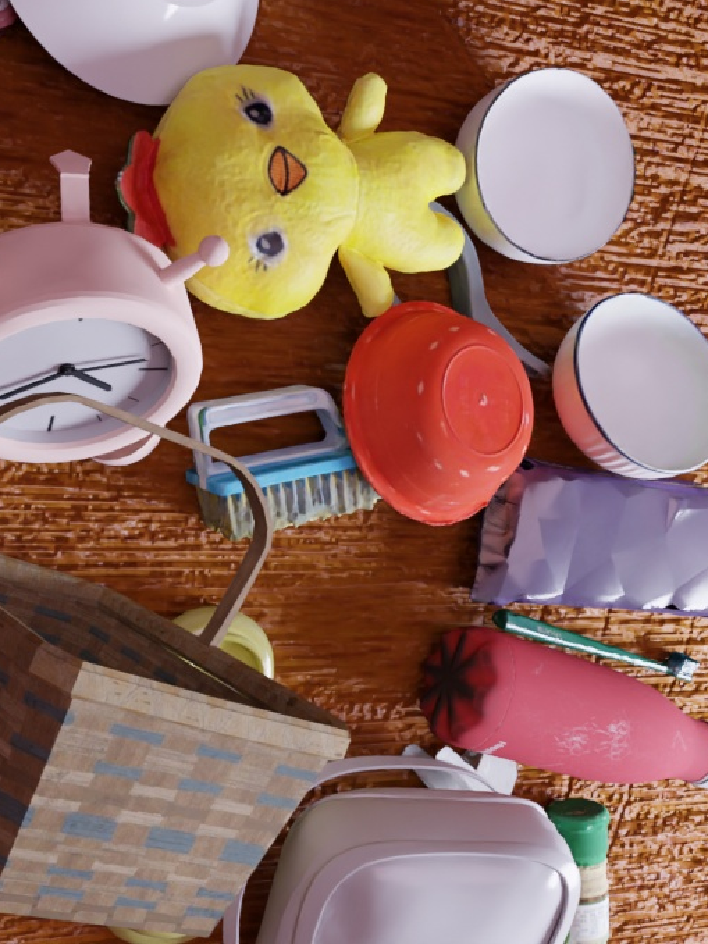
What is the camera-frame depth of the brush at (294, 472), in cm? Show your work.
Opposite edges: (185, 478), (347, 441)
Real size parallel to the image plane ≈ 9.4 cm
Size in the image = sqrt((347 - 185)^2 + (478 - 441)^2) = 166 px
Focal length ≈ 1280 px
Distance from the camera = focal length * real size / size in the image = 1280 * 9.4 / 166 = 72.5 cm
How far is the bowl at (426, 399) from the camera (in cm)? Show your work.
Opposite edges: (434, 302), (434, 525)
Real size parallel to the image plane ≈ 12.6 cm
Size in the image = 525 - 302 = 223 px
Distance from the camera = focal length * real size / size in the image = 1280 * 12.6 / 223 = 72.3 cm
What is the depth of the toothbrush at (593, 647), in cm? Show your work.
Opposite edges: (492, 615), (696, 670)
Real size parallel to the image plane ≈ 13.6 cm
Size in the image = sqrt((696 - 492)^2 + (670 - 615)^2) = 211 px
Distance from the camera = focal length * real size / size in the image = 1280 * 13.6 / 211 = 82.5 cm
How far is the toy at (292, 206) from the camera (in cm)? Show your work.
Opposite edges: (117, 178), (466, 178)
Real size parallel to the image plane ≈ 18.8 cm
Size in the image = 466 - 117 = 349 px
Distance from the camera = focal length * real size / size in the image = 1280 * 18.8 / 349 = 69.0 cm
